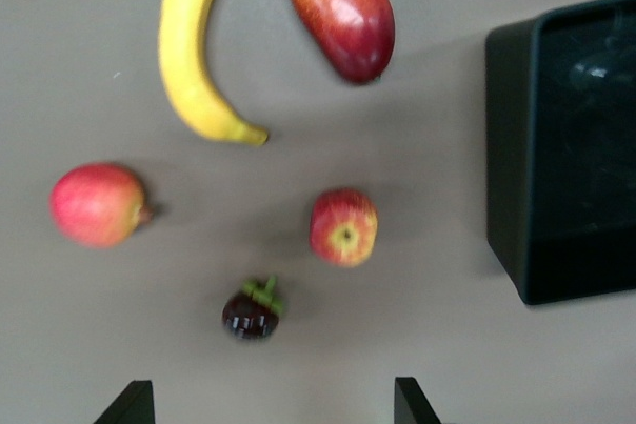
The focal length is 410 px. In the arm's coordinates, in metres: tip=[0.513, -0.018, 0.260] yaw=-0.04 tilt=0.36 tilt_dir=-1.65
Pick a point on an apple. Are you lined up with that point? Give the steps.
Apple: pixel (344, 219)
Going straight down, the gripper lands at: (293, 177)
Gap right in the image ≈ 0.046 m
Gap up in the image ≈ -0.021 m
Image right, in the arm's axes = (cos(yaw), sin(yaw)) = (cos(-0.04), sin(-0.04)) = (0.999, -0.040)
Image up, in the arm's axes = (-sin(yaw), cos(yaw)) = (0.040, 0.999)
Move = gap right · image right + gap up · image up = 0.046 · (0.999, -0.040) + (-0.021) · (0.040, 0.999) = (0.045, -0.023) m
New position = tip + move = (0.513, -0.018) + (0.045, -0.023) = (0.558, -0.041) m
Distance to move = √(0.045² + (-0.023)²) = 0.051 m
Lined up (within 0.02 m)? 0.051 ≥ 0.02, so no
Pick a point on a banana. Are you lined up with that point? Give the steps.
Banana: pixel (195, 98)
Going straight down, the gripper lands at: (293, 177)
Gap right in the image ≈ -0.080 m
Gap up in the image ≈ 0.083 m
Image right, in the arm's axes = (cos(yaw), sin(yaw)) = (cos(-0.04), sin(-0.04)) = (0.999, -0.040)
Image up, in the arm's axes = (-sin(yaw), cos(yaw)) = (0.040, 0.999)
Move = gap right · image right + gap up · image up = -0.080 · (0.999, -0.040) + 0.083 · (0.040, 0.999) = (-0.077, 0.086) m
New position = tip + move = (0.513, -0.018) + (-0.077, 0.086) = (0.436, 0.068) m
Distance to move = √((-0.077)² + 0.086²) = 0.115 m
Lined up (within 0.02 m)? 0.115 ≥ 0.02, so no
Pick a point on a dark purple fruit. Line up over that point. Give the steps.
Dark purple fruit: pixel (253, 310)
Going straight down, the gripper lands at: (293, 177)
Gap right in the image ≈ -0.046 m
Gap up in the image ≈ -0.131 m
Image right, in the arm's axes = (cos(yaw), sin(yaw)) = (cos(-0.04), sin(-0.04)) = (0.999, -0.040)
Image up, in the arm's axes = (-sin(yaw), cos(yaw)) = (0.040, 0.999)
Move = gap right · image right + gap up · image up = -0.046 · (0.999, -0.040) + (-0.131) · (0.040, 0.999) = (-0.051, -0.129) m
New position = tip + move = (0.513, -0.018) + (-0.051, -0.129) = (0.462, -0.147) m
Distance to move = √((-0.051)² + (-0.129)²) = 0.139 m
Lined up already (within 0.02 m)? 0.139 ≥ 0.02, so no
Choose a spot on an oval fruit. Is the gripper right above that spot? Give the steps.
Oval fruit: pixel (96, 202)
Going straight down, the gripper lands at: (293, 177)
Gap right in the image ≈ -0.171 m
Gap up in the image ≈ 0.002 m
Image right, in the arm's axes = (cos(yaw), sin(yaw)) = (cos(-0.04), sin(-0.04)) = (0.999, -0.040)
Image up, in the arm's axes = (-sin(yaw), cos(yaw)) = (0.040, 0.999)
Move = gap right · image right + gap up · image up = -0.171 · (0.999, -0.040) + 0.002 · (0.040, 0.999) = (-0.171, 0.009) m
New position = tip + move = (0.513, -0.018) + (-0.171, 0.009) = (0.342, -0.009) m
Distance to move = √((-0.171)² + 0.009²) = 0.171 m
Lined up (within 0.02 m)? 0.171 ≥ 0.02, so no
